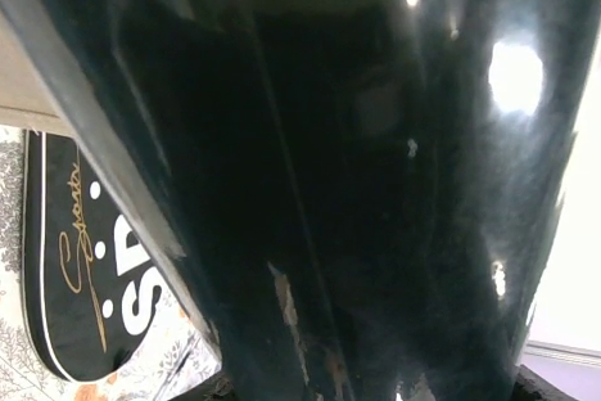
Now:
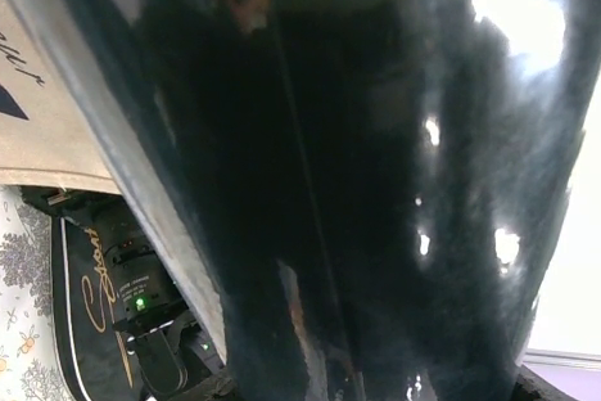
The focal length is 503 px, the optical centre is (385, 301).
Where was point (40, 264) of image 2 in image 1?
[10, 214]
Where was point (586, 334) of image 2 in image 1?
[574, 328]
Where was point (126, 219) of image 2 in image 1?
hidden
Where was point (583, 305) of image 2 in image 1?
[575, 298]
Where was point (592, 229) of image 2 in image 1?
[593, 222]
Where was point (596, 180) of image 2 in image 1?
out of view
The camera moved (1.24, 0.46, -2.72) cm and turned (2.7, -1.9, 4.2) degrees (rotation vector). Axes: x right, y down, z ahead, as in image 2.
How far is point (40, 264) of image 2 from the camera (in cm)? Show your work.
Same point in image 1: (10, 214)
Lens distortion: too large to triangulate
Depth by eye ~ 47.3 cm
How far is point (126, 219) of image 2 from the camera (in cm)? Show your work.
Same point in image 1: hidden, so can't triangulate
Depth by eye ~ 43.8 cm
